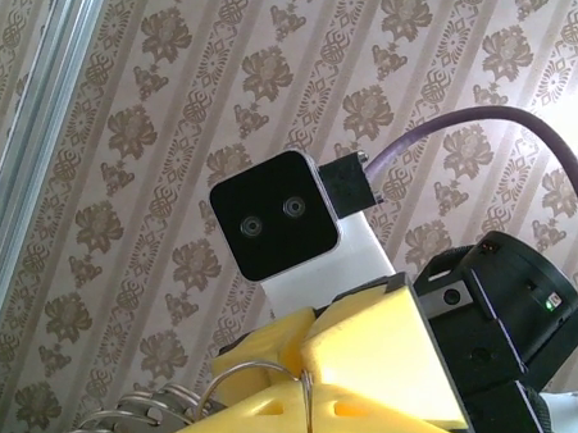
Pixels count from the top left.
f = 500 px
Question: Need depth of the surface at (454,233) from the camera.
Answer: 65.7 cm

Question: Need depth of the surface at (318,331) from the camera.
Answer: 10.5 cm

Question: Need depth of the surface at (337,363) from the camera.
Answer: 9.8 cm

Question: Need depth of the surface at (554,219) from the camera.
Answer: 65.0 cm

Question: Need depth of the surface at (536,74) from the camera.
Answer: 64.0 cm

Question: Need depth of the surface at (427,14) from the camera.
Answer: 64.1 cm

